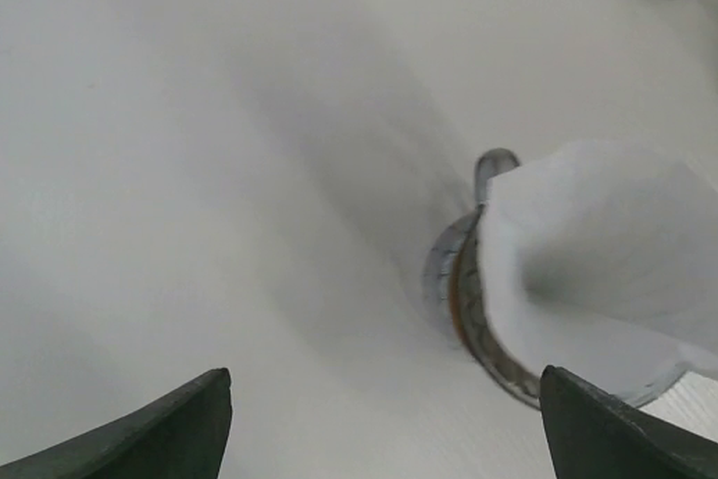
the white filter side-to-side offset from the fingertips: right: 11.0 centimeters
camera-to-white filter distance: 25.0 centimeters
